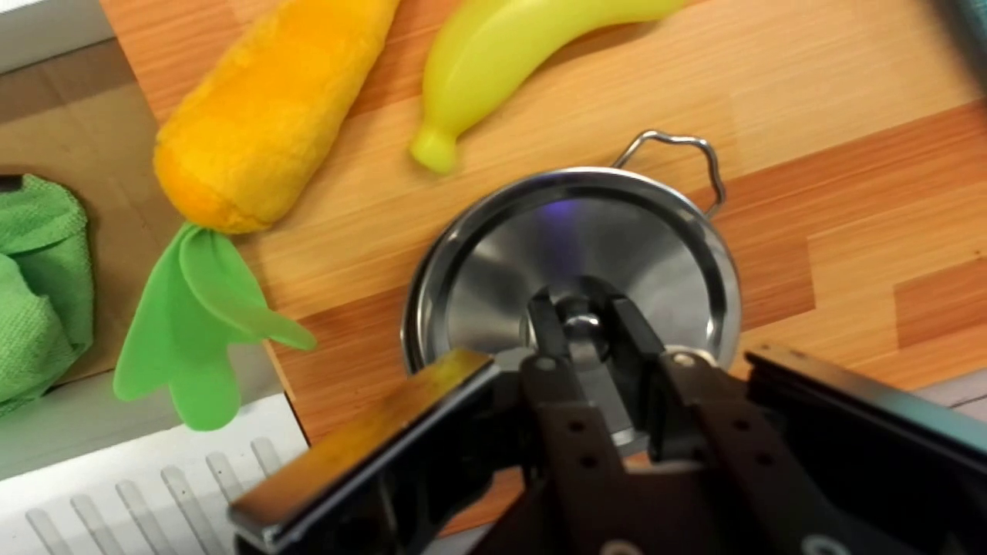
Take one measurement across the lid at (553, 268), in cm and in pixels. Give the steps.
True size ≈ 9.7 cm
Opposite edges: (418, 270), (733, 266)
Apparent size = √((733 − 418)² + (270 − 266)²) = 315 px
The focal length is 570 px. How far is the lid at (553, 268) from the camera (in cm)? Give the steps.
Depth = focal length × true size / apparent size = 570 × 9.7 / 315 = 17.6 cm
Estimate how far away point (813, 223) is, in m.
0.207
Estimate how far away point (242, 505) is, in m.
0.085
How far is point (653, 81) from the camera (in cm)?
19.0
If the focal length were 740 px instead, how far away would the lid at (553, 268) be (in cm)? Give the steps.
Depth = focal length × true size / apparent size = 740 × 9.7 / 315 = 22.8 cm
